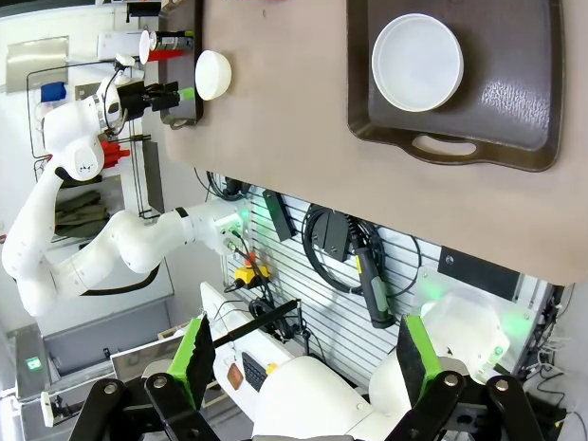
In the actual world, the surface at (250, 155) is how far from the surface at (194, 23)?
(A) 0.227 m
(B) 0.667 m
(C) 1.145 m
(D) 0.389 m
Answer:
D
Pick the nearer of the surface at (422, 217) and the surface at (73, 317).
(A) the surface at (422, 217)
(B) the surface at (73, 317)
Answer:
A
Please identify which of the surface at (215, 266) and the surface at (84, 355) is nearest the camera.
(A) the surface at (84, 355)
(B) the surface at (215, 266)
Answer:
B
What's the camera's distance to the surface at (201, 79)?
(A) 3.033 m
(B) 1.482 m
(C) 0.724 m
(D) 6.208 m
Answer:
C
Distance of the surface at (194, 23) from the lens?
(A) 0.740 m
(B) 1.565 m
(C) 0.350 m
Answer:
A
